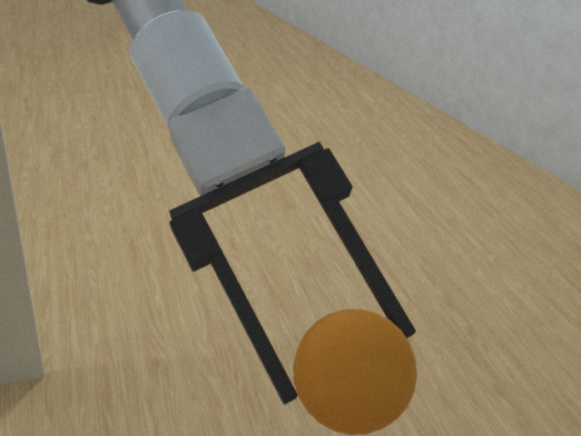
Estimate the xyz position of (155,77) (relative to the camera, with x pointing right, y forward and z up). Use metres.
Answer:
(-0.080, 0.430, 0.083)

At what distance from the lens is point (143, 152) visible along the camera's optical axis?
117.74 inches

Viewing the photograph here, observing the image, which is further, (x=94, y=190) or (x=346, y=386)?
(x=94, y=190)

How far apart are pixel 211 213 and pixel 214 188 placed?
2.182 meters

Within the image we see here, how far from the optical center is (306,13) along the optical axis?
4.505m

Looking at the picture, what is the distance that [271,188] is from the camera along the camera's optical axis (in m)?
2.768

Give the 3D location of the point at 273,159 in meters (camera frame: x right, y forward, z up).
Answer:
(-0.010, 0.418, 0.034)

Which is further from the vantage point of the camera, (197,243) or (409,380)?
(197,243)

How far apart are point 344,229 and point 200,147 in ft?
0.311

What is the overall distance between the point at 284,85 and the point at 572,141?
4.871 ft

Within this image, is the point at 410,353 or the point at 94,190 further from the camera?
the point at 94,190

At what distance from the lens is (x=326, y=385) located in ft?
1.172

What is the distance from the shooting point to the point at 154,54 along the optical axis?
0.430 meters

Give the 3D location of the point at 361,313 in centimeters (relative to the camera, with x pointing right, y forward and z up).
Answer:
(3.7, 37.6, -5.0)

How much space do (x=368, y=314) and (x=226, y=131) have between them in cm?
13.4

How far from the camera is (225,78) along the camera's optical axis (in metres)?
0.425

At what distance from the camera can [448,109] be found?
3.481m

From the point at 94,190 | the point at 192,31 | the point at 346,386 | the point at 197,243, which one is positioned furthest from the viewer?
the point at 94,190

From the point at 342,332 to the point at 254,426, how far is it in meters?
1.445

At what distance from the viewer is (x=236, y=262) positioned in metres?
2.327

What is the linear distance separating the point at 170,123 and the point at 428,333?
68.80 inches

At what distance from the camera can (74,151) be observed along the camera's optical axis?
2970mm

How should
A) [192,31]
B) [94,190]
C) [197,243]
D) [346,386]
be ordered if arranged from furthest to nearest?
[94,190] → [192,31] → [197,243] → [346,386]
